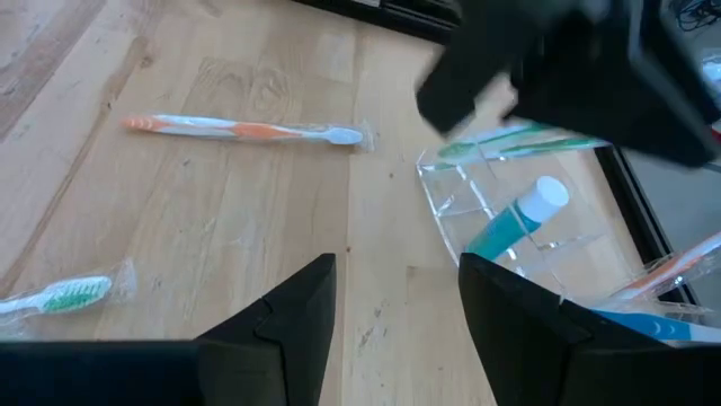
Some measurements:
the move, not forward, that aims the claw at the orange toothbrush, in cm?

left: 10.6 cm, up: 1.0 cm

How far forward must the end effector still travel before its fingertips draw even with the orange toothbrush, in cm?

approximately 19.5 cm

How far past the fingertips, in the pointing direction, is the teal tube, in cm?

approximately 12.1 cm

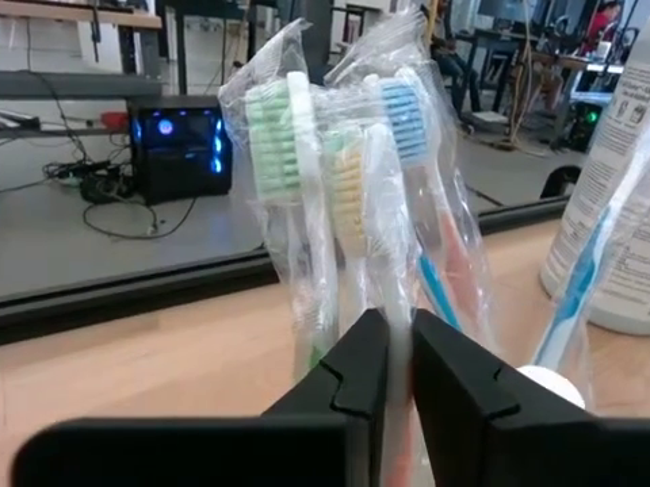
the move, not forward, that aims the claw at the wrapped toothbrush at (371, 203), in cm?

left: 0.6 cm, up: 2.9 cm

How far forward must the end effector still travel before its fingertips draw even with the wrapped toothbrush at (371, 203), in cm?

approximately 0.9 cm

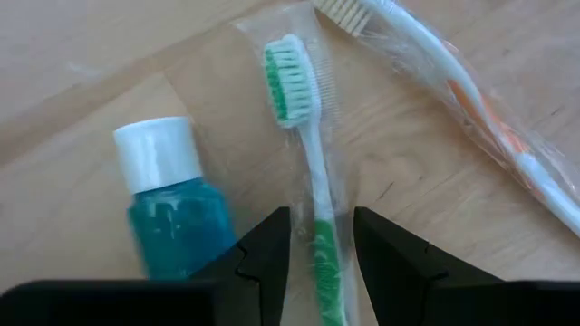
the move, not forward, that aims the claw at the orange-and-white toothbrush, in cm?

right: 5.6 cm, up: 4.1 cm

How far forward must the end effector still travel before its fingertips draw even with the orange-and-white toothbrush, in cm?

approximately 1.3 cm

